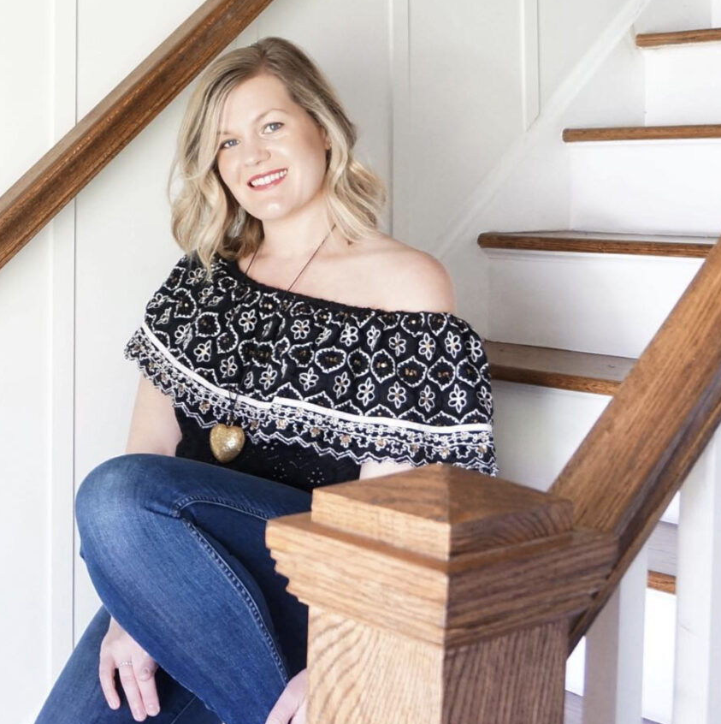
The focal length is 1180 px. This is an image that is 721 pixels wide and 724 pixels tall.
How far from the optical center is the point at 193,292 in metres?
1.82

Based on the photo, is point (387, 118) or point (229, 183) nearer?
point (229, 183)

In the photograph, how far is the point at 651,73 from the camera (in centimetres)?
276

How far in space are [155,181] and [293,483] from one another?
61cm

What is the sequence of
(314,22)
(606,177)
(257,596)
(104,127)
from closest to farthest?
(257,596) → (104,127) → (314,22) → (606,177)

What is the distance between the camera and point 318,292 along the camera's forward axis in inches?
68.3

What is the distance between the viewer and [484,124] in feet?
8.04

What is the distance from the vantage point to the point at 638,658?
0.80 metres

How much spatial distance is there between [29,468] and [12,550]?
127mm

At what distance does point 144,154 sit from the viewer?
76.1 inches

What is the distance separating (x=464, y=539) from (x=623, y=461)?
0.21 m

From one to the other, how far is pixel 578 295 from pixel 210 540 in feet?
3.63

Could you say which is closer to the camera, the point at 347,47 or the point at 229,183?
the point at 229,183

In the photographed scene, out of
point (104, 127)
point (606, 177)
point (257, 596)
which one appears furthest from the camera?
point (606, 177)

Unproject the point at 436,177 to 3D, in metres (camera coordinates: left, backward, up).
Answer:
(-0.15, -2.35, 0.37)

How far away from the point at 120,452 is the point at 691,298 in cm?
125

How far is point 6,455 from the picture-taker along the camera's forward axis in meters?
1.79

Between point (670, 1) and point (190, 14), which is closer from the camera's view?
point (190, 14)

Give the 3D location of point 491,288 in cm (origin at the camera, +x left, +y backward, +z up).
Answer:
(-27, -241, 15)

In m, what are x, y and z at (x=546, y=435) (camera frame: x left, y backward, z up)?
(-0.32, -2.01, -0.12)

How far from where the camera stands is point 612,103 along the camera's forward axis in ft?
8.84

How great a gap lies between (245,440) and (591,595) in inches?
40.1

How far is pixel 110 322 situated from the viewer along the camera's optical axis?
6.25 feet
